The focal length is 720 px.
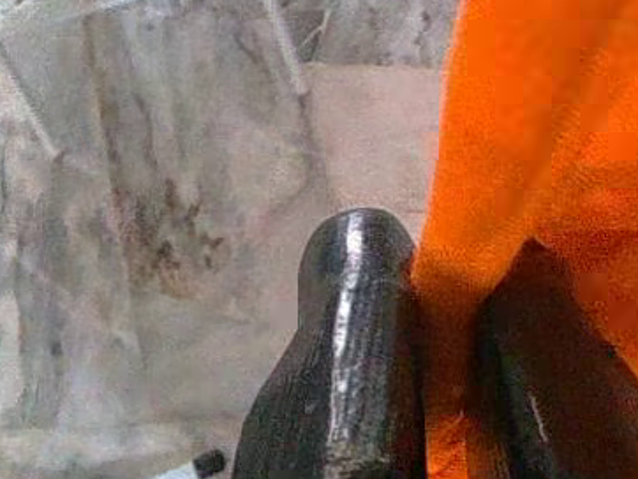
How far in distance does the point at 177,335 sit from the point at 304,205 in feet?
0.767

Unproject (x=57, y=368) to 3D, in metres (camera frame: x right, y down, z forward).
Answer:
(-0.347, 0.172, 0.991)

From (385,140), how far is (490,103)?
2.913 feet

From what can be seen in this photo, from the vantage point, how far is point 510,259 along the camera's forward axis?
2.73 inches

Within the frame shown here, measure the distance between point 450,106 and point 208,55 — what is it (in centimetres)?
110.0

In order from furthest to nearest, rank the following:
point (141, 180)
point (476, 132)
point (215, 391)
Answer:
point (141, 180), point (215, 391), point (476, 132)

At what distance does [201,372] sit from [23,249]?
0.374m

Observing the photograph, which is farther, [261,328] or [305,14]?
[305,14]

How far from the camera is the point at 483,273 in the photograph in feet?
0.228

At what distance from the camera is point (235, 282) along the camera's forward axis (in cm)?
94.0

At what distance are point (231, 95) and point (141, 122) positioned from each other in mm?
150

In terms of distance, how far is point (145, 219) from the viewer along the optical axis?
1032 millimetres

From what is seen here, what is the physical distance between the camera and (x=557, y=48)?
5.9cm

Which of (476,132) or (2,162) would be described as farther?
(2,162)

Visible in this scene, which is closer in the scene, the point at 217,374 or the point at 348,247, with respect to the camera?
the point at 348,247

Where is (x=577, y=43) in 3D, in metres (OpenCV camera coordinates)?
(0.022, -0.017, 0.059)

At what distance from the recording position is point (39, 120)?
1.112m

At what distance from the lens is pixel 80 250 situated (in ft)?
3.459

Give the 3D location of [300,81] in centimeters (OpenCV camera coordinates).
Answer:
(-2.5, -22.1, 99.9)

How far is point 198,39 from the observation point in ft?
3.730

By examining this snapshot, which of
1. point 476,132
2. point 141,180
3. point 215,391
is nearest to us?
point 476,132

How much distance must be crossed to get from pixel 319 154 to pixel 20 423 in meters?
0.530

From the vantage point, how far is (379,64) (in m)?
0.990
